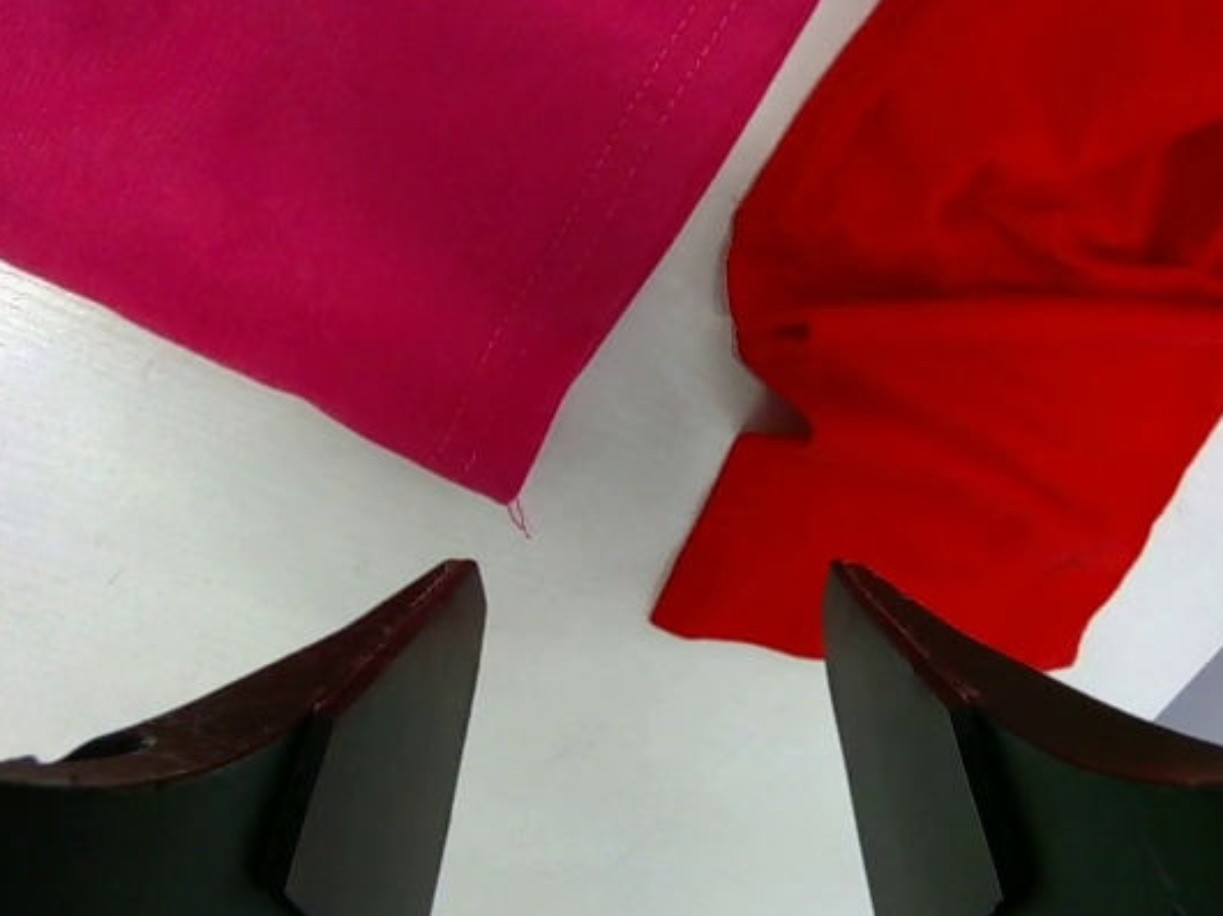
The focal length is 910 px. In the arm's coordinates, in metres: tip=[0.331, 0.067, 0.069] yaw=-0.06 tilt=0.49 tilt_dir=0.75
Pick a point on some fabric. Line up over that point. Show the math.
Fabric: pixel (1088, 164)
Where the gripper would land: (553, 421)
Offset right in the image ≈ 0.111 m
Offset up in the image ≈ 0.051 m
Image right, in the arm's axes = (cos(yaw), sin(yaw)) = (cos(-0.06), sin(-0.06)) = (0.998, -0.060)
Image up, in the arm's axes = (-sin(yaw), cos(yaw)) = (0.060, 0.998)
Move = offset right × image right + offset up × image up = 0.111 × (0.998, -0.060) + 0.051 × (0.060, 0.998) = (0.114, 0.044) m
Goal = tip + move = (0.331, 0.067) + (0.114, 0.044) = (0.445, 0.111) m
Length of the move = √(0.114² + 0.044²) = 0.122 m
Lined up to begin with (within 0.02 m)? 0.122 ≥ 0.02, so no
